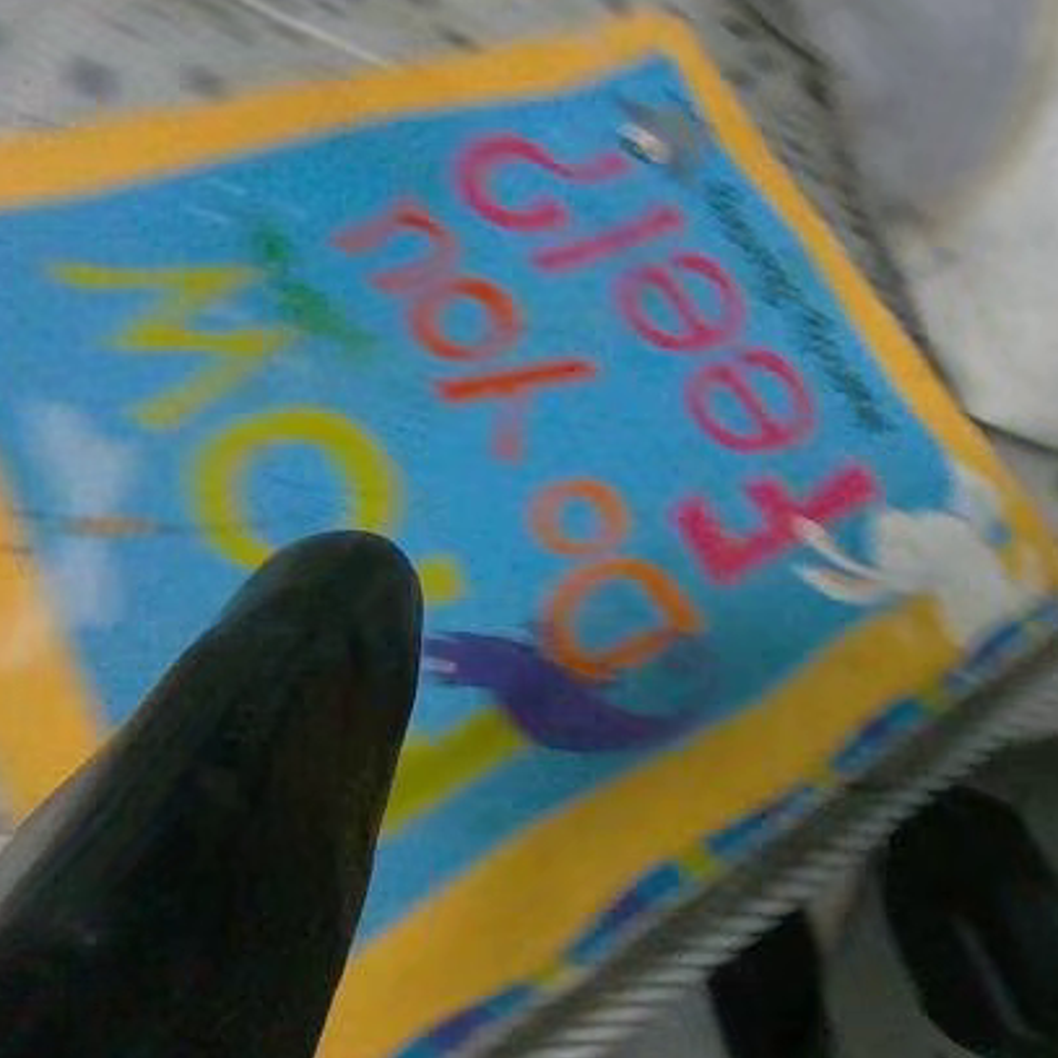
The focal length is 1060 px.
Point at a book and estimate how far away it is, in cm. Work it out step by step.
Position in the image: (630, 412)
Edges: (130, 117), (692, 894)
Apparent span = sqrt((692 - 130)^2 + (894 - 117)^2) = 959 px
Physical span: about 16.2 cm
Distance = focal length * physical span / apparent span = 1060 * 16.2 / 959 = 17.9 cm
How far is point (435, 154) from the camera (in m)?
0.200
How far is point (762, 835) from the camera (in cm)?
17.7
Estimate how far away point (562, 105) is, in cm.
21.5
